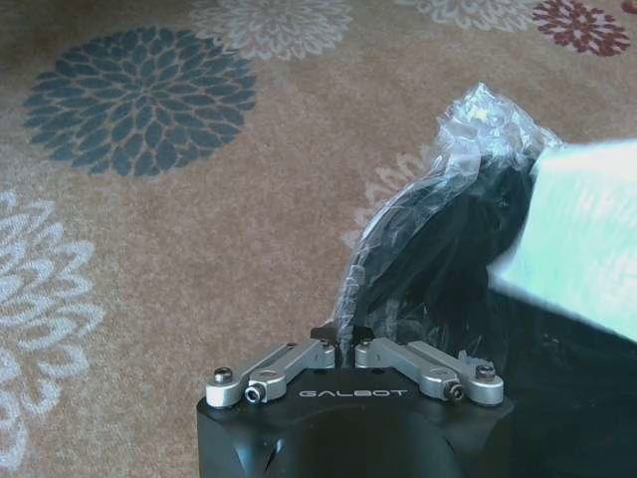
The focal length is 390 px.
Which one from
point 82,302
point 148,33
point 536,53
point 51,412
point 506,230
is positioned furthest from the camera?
point 536,53

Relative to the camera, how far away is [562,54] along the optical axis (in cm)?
81.5

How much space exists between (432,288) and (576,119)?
26.89 inches

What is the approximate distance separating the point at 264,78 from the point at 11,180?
0.43 metres

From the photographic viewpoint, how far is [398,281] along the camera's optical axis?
209 mm

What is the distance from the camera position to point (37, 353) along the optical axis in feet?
1.45

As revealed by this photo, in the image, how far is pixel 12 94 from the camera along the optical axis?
2.115 ft

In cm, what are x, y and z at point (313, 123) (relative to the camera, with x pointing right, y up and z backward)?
(-1.2, 20.3, -65.9)

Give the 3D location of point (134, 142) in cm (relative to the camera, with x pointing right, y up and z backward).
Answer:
(-29.0, 16.0, -61.1)

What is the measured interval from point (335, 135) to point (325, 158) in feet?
0.18

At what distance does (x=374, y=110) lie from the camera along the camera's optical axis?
686mm

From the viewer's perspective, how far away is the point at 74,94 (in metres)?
0.66

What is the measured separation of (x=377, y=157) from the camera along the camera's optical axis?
0.63m

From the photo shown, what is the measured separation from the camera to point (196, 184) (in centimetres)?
57.8

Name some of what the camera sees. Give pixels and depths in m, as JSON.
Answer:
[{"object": "liner bag", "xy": [489, 125], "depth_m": 0.213}]

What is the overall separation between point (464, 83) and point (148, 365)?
71.3cm

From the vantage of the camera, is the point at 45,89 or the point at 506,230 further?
the point at 45,89

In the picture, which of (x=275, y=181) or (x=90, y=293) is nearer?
(x=90, y=293)
